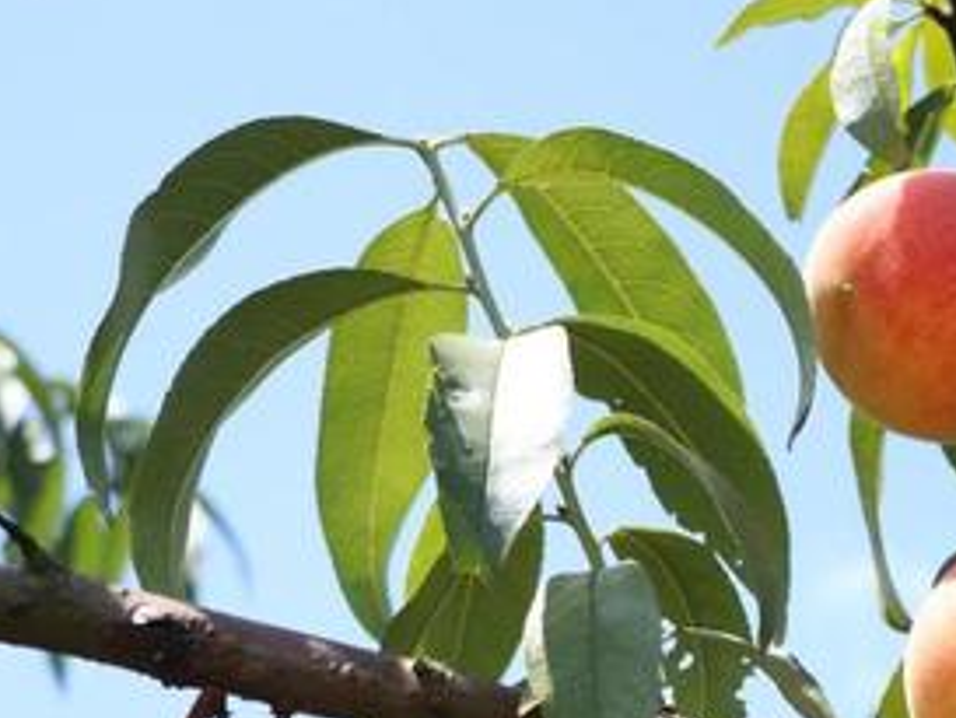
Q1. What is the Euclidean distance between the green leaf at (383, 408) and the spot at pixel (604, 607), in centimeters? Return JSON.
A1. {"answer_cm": 19.0}

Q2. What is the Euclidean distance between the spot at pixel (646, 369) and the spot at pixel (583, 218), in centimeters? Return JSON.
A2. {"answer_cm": 7.2}

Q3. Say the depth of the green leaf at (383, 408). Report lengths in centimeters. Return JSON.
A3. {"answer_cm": 99.3}

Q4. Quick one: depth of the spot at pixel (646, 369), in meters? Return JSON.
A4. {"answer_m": 0.941}

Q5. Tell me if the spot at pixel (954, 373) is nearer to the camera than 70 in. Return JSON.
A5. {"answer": true}

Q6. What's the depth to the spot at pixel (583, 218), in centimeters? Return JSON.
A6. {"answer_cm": 99.7}

